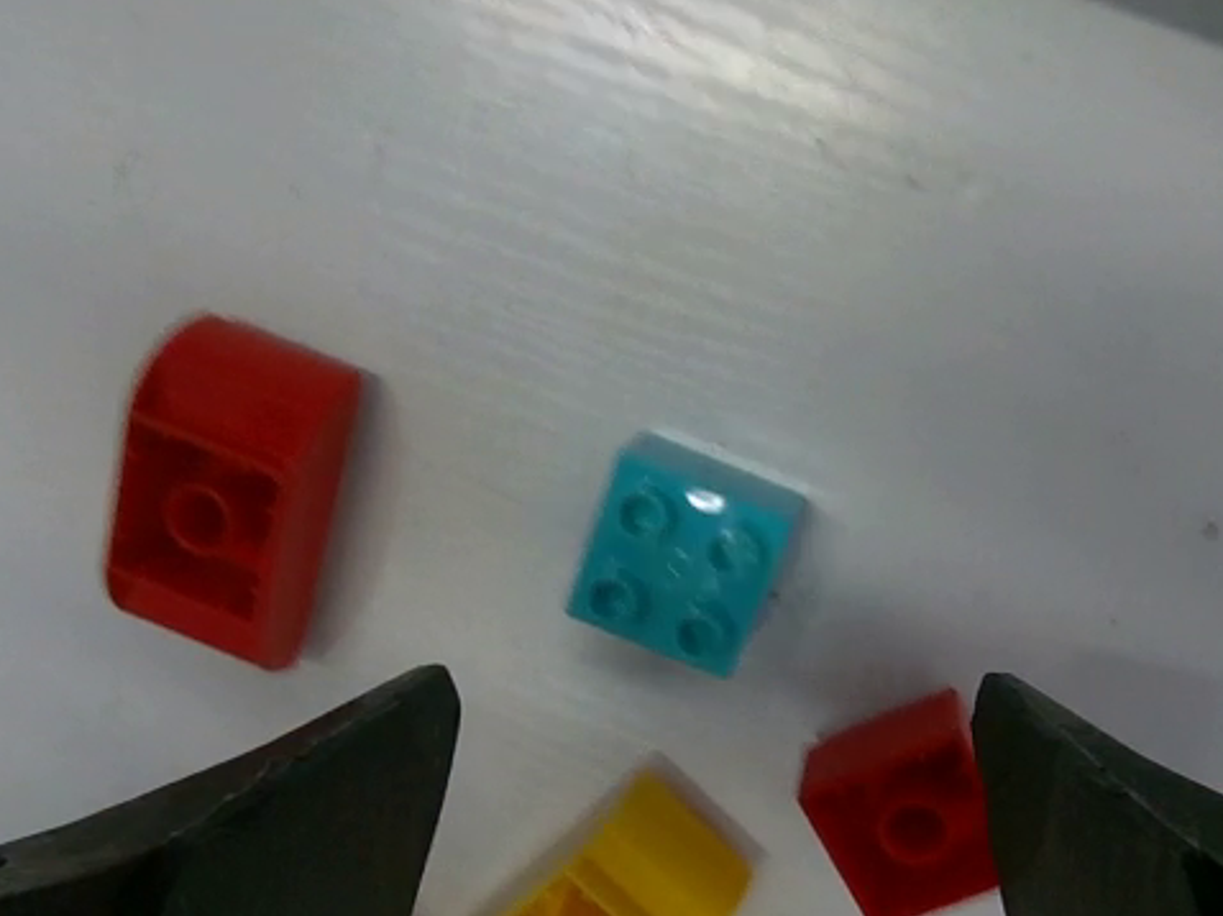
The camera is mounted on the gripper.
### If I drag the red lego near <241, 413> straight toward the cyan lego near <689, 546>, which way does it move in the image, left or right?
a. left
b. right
b

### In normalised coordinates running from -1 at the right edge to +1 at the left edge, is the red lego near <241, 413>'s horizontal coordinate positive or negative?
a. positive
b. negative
a

